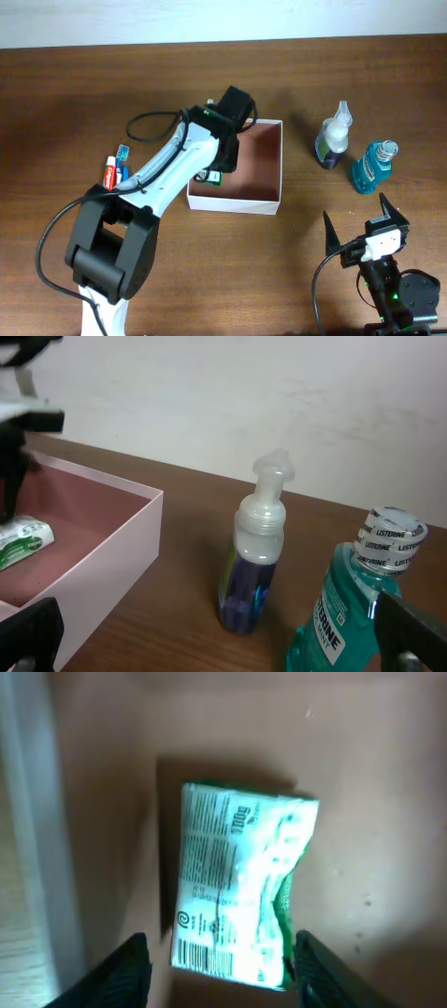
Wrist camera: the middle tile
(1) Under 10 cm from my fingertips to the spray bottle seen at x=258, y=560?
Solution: No
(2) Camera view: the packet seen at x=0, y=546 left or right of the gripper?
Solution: left
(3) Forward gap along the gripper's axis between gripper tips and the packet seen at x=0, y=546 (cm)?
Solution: 19.1
